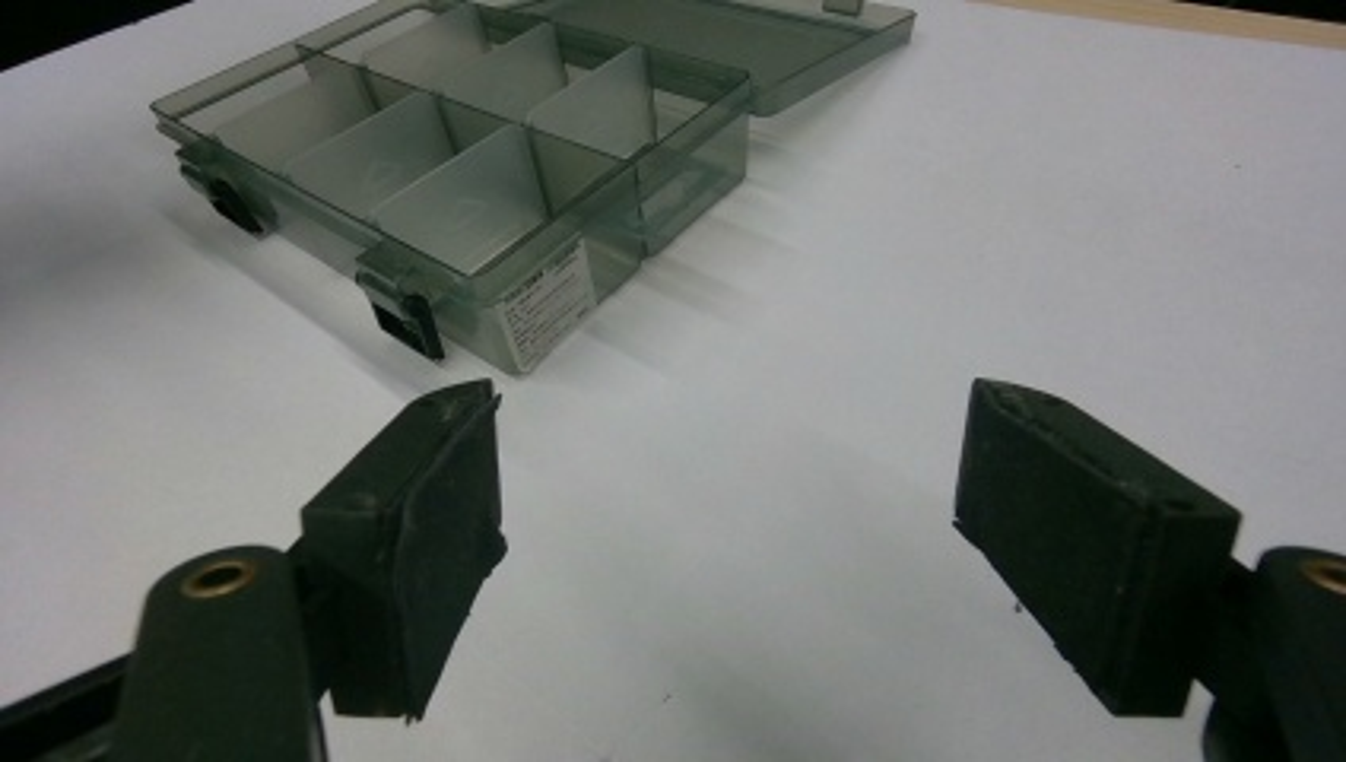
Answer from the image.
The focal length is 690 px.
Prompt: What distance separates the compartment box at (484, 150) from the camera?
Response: 22.0 cm

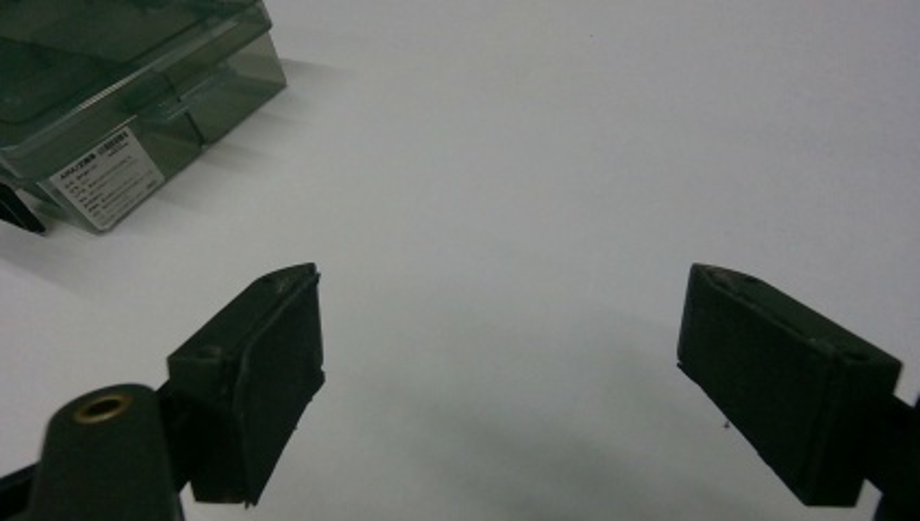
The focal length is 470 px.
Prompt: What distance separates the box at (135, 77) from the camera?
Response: 18.7 cm

